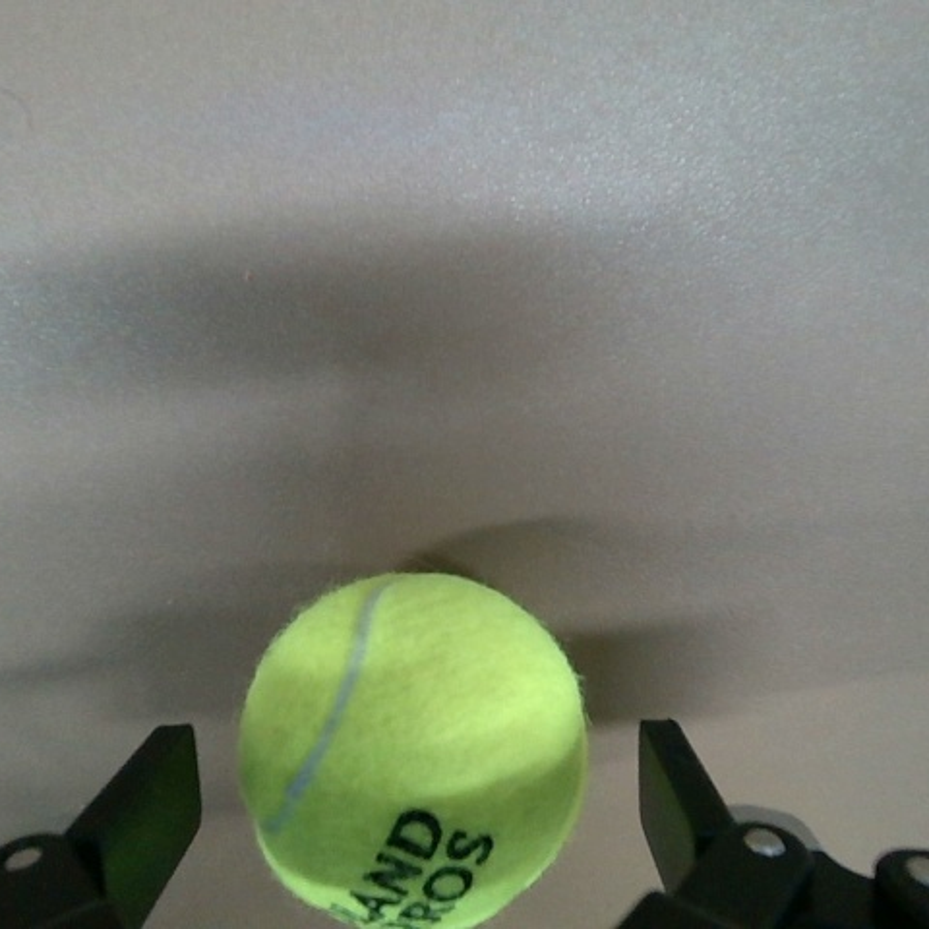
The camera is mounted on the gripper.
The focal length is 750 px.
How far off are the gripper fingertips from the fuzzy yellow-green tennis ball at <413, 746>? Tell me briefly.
Measured from the fingertips, the fuzzy yellow-green tennis ball at <413, 746> is 42 millimetres away.
